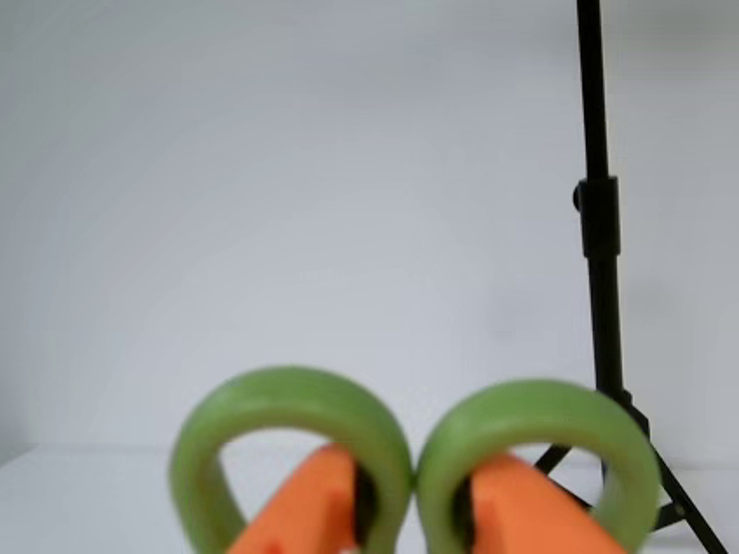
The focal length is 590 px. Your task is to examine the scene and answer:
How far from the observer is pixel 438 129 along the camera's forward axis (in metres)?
0.407

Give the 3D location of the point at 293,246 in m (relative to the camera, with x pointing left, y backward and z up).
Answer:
(0.058, -0.469, 0.023)

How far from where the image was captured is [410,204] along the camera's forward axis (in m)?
0.427

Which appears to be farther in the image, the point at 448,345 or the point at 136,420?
the point at 136,420

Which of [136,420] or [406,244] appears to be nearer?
[406,244]

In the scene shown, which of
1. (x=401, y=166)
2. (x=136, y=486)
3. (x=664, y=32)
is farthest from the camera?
(x=136, y=486)

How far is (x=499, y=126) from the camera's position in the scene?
392 millimetres

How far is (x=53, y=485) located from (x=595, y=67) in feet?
1.808

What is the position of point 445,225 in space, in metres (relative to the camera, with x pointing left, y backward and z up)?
(-0.054, -0.421, 0.037)

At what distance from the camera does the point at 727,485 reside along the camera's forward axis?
374mm

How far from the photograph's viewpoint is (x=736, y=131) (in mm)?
342

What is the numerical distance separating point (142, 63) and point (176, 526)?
0.348 m

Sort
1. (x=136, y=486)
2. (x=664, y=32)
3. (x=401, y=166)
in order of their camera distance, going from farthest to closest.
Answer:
(x=136, y=486), (x=401, y=166), (x=664, y=32)

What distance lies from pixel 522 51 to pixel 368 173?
130 mm

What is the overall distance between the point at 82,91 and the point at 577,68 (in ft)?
1.242

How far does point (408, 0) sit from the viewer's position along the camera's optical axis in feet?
1.296

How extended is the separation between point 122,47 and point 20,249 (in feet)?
0.712

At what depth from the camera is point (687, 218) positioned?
36.2 cm

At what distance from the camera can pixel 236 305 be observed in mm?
503

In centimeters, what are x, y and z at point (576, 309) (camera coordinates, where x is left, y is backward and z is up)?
(-14.4, -40.1, -2.2)

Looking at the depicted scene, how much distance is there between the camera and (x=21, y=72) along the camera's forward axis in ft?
1.701

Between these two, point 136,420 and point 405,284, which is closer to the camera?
point 405,284

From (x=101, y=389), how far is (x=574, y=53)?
0.498 metres
